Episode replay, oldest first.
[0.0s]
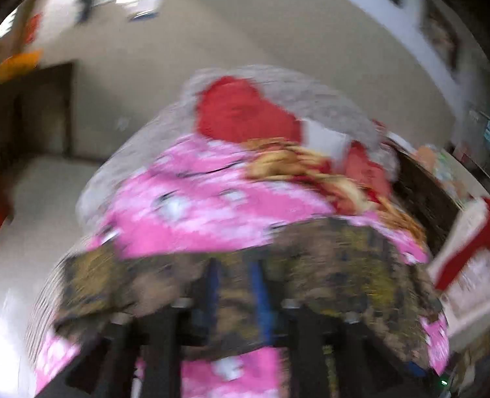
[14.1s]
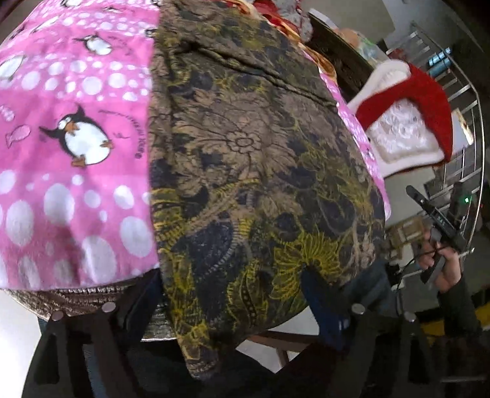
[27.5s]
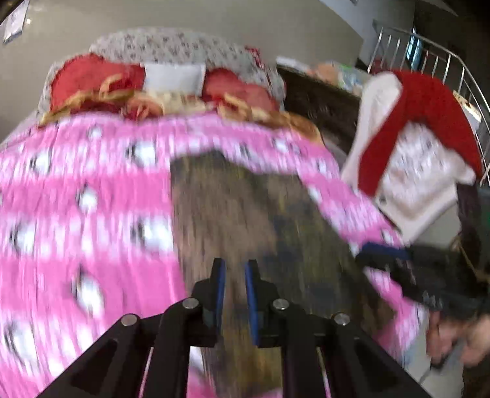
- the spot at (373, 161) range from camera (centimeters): 56
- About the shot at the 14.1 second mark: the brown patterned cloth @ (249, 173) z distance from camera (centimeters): 16
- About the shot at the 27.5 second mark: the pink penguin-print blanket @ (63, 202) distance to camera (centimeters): 19
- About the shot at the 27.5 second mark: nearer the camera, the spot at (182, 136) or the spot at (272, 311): spot at (272, 311)
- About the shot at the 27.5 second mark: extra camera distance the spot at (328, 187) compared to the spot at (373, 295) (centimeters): 20
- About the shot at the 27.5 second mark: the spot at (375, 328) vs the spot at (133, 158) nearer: spot at (375, 328)
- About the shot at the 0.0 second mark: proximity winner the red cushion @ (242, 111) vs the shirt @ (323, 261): shirt
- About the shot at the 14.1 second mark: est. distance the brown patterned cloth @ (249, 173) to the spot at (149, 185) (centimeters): 8
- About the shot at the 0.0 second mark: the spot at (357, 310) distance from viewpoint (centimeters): 28
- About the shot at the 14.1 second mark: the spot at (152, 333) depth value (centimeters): 8
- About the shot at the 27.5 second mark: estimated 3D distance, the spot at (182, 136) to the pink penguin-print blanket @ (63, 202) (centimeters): 22
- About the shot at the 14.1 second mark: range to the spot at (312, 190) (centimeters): 21
